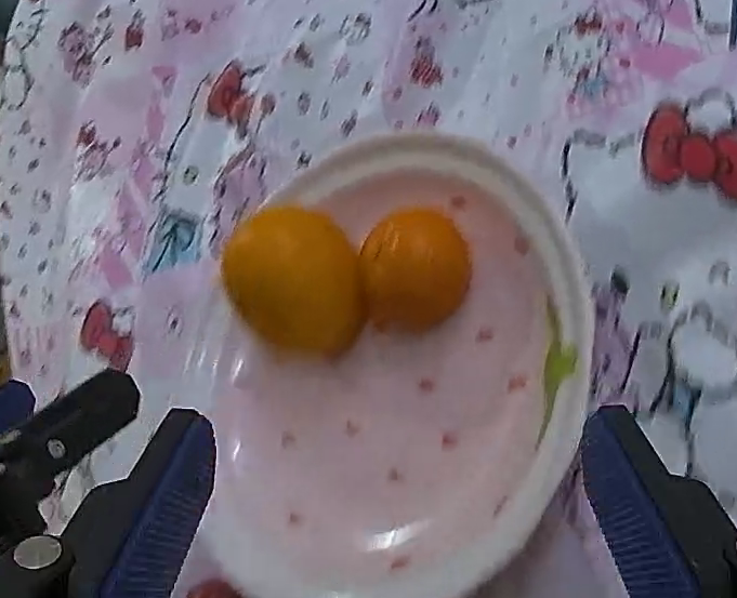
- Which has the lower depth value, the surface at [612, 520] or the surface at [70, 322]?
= surface at [612, 520]
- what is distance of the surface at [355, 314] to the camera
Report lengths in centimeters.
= 26.2
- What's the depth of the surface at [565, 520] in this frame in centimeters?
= 19.8
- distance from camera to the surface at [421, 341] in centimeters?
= 26.2
